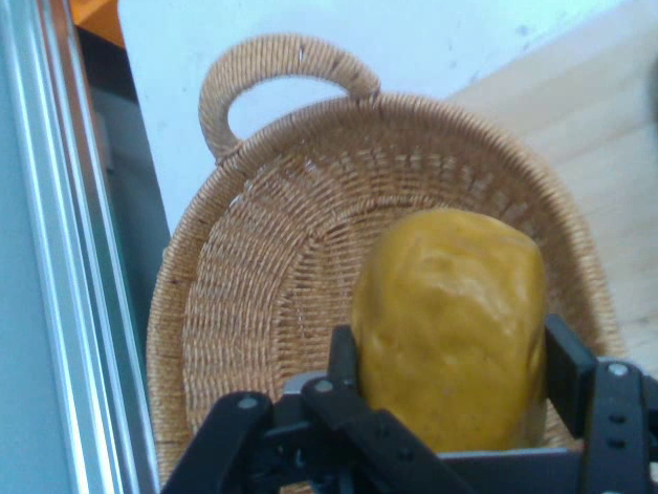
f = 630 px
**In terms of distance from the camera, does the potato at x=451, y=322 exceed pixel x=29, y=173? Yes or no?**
no

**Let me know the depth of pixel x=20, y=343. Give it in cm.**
52.4 centimetres

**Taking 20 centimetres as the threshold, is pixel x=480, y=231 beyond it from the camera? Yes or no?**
no

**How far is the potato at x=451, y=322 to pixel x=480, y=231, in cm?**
3.0 centimetres

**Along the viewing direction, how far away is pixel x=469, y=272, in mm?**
157 millimetres

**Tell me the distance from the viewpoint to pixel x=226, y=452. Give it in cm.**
11.2 centimetres

